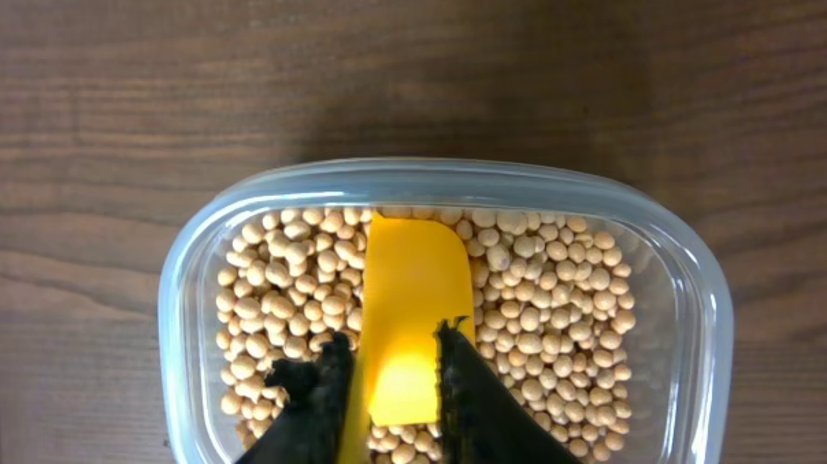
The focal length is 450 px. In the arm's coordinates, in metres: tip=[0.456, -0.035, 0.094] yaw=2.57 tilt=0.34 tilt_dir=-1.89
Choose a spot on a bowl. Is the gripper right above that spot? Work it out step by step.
Bowl: at (679, 341)
Going straight down, the gripper lands at: (390, 347)
Error right in the picture ≈ 0.080 m
Error up in the picture ≈ -0.003 m
Picture right, in the arm's axes = (cos(yaw), sin(yaw)) = (cos(2.57), sin(2.57)) = (-0.841, 0.541)
Picture up, in the arm's axes = (-sin(yaw), cos(yaw)) = (-0.541, -0.841)
Move = error right × picture right + error up × picture up = 0.080 × (-0.841, 0.541) + (-0.003) × (-0.541, -0.841) = (-0.066, 0.046) m
Goal = tip + move = (0.456, -0.035) + (-0.066, 0.046) = (0.390, 0.011) m
Distance to move = √((-0.066)² + 0.046²) = 0.080 m
Lined up (within 0.02 m)? 0.080 ≥ 0.02, so no
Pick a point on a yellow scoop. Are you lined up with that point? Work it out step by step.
Yellow scoop: at (418, 273)
Going straight down, the gripper lands at: (390, 347)
Error right in the picture ≈ 0.006 m
Error up in the picture ≈ 0.016 m
Picture right, in the arm's axes = (cos(yaw), sin(yaw)) = (cos(2.57), sin(2.57)) = (-0.841, 0.541)
Picture up, in the arm's axes = (-sin(yaw), cos(yaw)) = (-0.541, -0.841)
Move = error right × picture right + error up × picture up = 0.006 × (-0.841, 0.541) + 0.016 × (-0.541, -0.841) = (-0.014, -0.010) m
Goal = tip + move = (0.456, -0.035) + (-0.014, -0.010) = (0.442, -0.045) m
Distance to move = √((-0.014)² + (-0.010)²) = 0.017 m
Lined up (within 0.02 m)? 0.017 < 0.02, so yes
